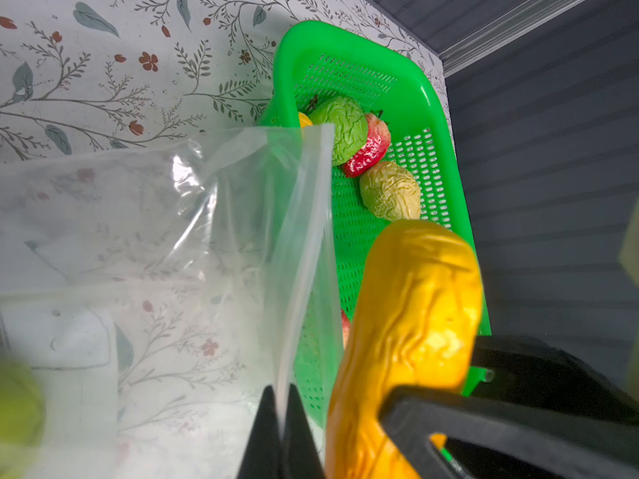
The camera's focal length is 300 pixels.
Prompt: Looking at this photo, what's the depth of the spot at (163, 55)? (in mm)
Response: Around 247 mm

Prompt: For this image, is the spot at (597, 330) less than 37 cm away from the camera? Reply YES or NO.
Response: NO

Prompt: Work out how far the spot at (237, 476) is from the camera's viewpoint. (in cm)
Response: Around 6.2 cm

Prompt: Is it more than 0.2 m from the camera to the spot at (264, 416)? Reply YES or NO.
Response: NO

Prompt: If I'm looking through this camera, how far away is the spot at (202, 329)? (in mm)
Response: Around 243 mm

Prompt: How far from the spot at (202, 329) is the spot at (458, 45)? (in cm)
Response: Around 76.7 cm

